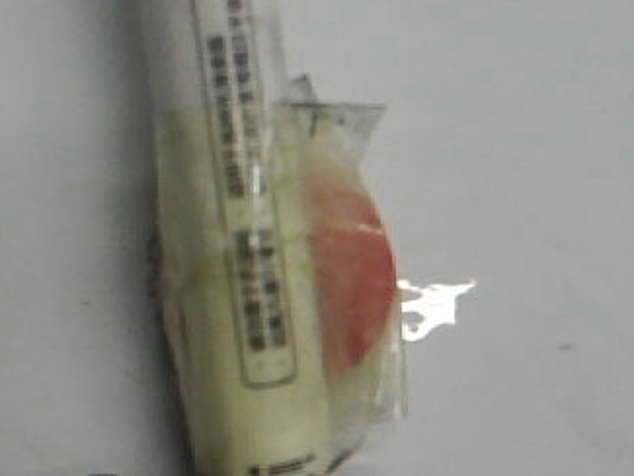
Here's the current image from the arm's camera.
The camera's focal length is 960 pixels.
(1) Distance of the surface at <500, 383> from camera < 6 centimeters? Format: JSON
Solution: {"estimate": false}
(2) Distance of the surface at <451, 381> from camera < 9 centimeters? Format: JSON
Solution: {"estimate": false}
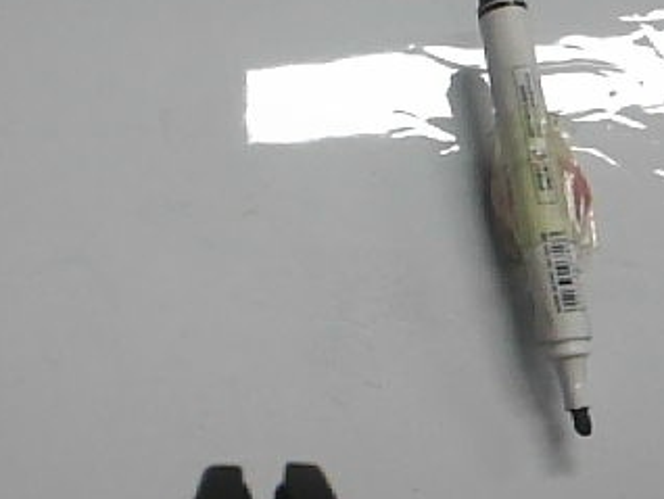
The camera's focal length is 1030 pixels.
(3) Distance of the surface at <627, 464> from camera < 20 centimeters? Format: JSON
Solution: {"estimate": false}
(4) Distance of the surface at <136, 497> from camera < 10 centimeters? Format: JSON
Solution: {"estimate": false}
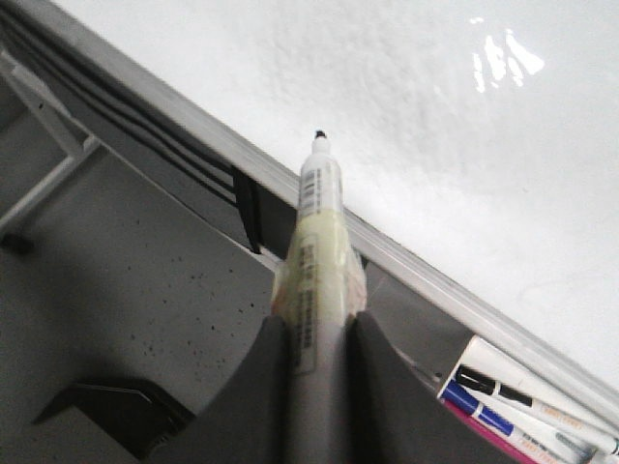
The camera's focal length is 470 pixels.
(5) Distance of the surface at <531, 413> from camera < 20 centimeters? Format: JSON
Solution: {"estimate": false}
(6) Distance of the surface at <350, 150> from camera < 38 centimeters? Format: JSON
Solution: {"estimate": true}
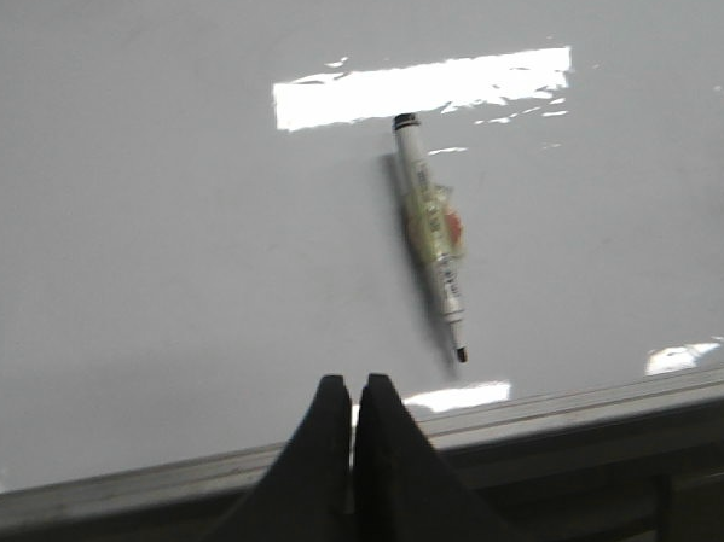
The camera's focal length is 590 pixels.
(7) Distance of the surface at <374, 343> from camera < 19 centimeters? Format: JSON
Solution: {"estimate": false}
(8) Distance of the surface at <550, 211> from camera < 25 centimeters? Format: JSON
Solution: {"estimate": false}
